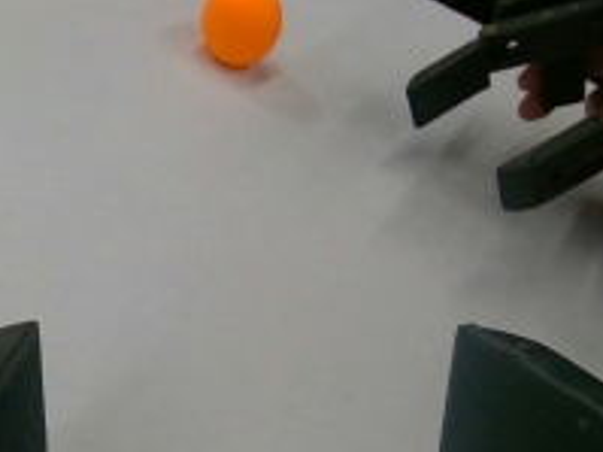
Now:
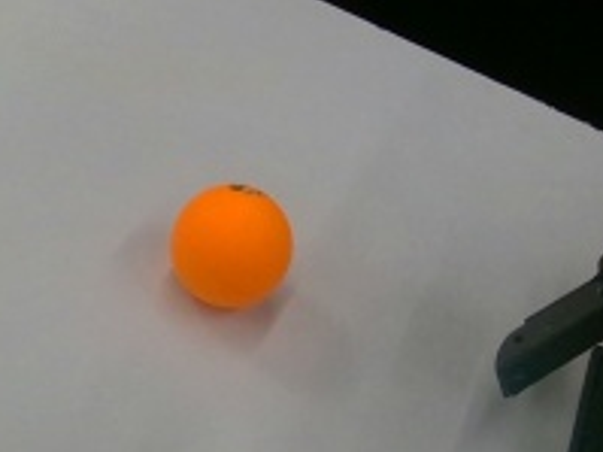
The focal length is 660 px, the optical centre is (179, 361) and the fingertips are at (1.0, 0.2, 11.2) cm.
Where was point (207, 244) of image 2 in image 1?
[226, 17]
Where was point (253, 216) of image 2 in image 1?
out of view
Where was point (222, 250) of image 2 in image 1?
[236, 21]
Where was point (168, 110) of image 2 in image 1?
out of view
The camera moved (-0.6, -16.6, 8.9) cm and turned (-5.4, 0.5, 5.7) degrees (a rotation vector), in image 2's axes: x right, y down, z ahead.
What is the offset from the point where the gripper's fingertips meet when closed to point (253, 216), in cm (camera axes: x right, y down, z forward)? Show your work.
Match in image 1: out of view, so can't triangulate
Depth by eye ≈ 20.4 cm
Right of the camera = (x - centre x) · depth / focal length = (253 - 179) · 20.4 / 660 = 2.3 cm
Down from the camera = (y - centre y) · depth / focal length = (216 - 361) · 20.4 / 660 = -4.5 cm
From the fingertips = (right, down, depth) - fingertips = (2.3, -4.5, 20.4) - (1.0, 0.2, 11.2) = (1.3, -4.7, 9.2) cm
Would the fingertips close on that exact spot? no
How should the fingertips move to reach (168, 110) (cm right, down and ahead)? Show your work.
Match in image 1: out of view, so can't triangulate
Depth by eye ≈ 27.9 cm
Right of the camera = (x - centre x) · depth / focal length = (168 - 179) · 27.9 / 660 = -0.5 cm
Down from the camera = (y - centre y) · depth / focal length = (110 - 361) · 27.9 / 660 = -10.6 cm
From the fingertips = (right, down, depth) - fingertips = (-0.5, -10.6, 27.9) - (1.0, 0.2, 11.2) = (-1.5, -10.8, 16.7) cm
Would the fingertips close on that exact spot? no
